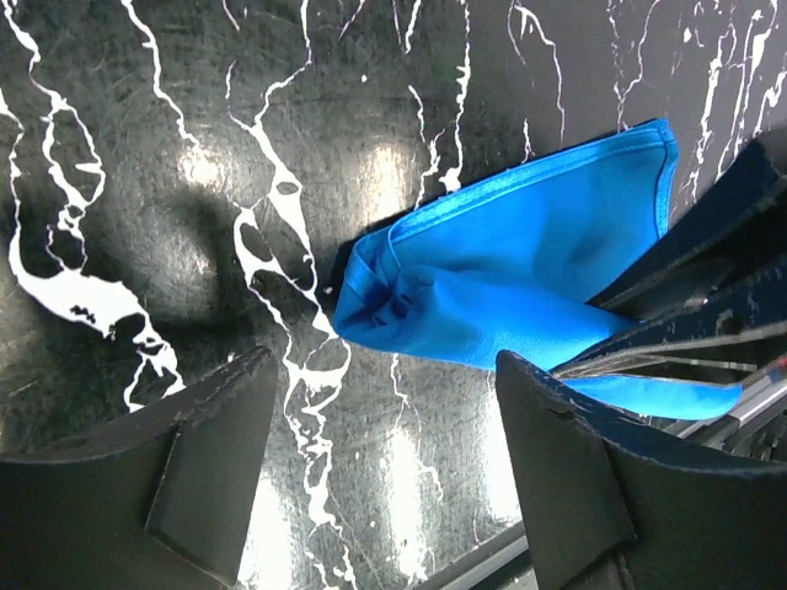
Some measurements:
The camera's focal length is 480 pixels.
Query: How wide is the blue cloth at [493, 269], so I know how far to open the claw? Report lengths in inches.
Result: 3.1 in or so.
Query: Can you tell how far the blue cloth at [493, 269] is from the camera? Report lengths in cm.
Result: 20.4 cm or so.
